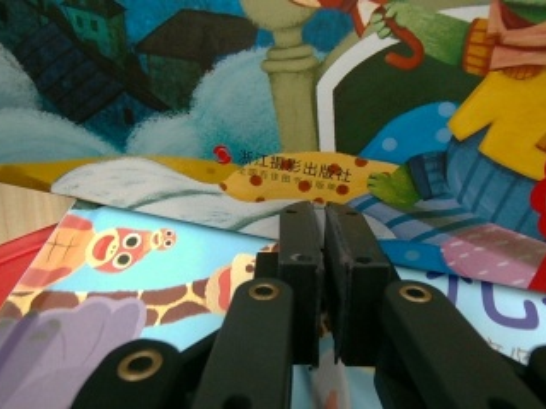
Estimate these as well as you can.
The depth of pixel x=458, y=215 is 11.7 cm.
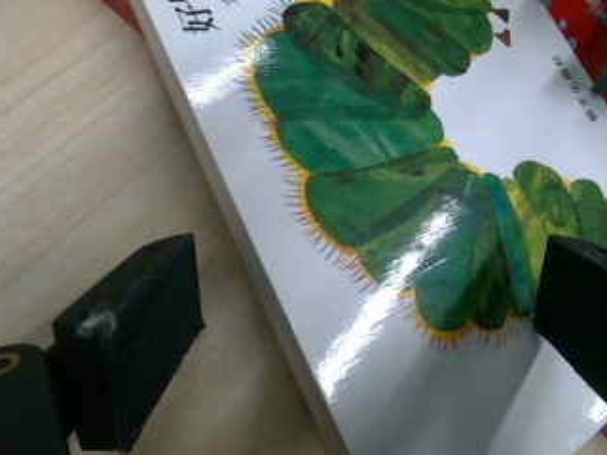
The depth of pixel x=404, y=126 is 10.8 cm.
